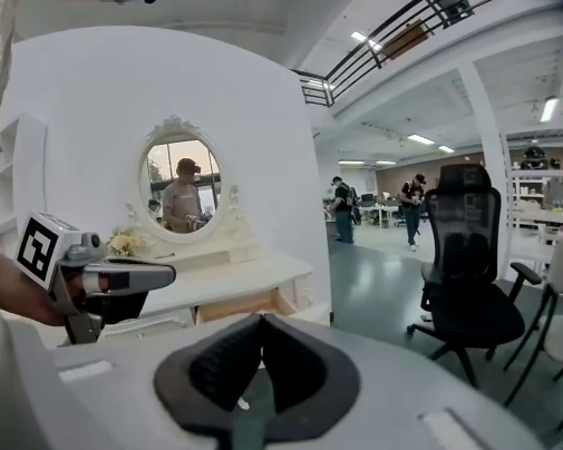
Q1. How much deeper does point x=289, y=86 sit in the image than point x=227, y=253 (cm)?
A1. The camera's distance to point x=289, y=86 is greater than its distance to point x=227, y=253 by 23.4 cm.

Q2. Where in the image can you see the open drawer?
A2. x=240, y=305

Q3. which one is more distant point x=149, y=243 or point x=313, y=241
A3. In this photo, of point x=149, y=243 and point x=313, y=241, the more distant one is point x=313, y=241.

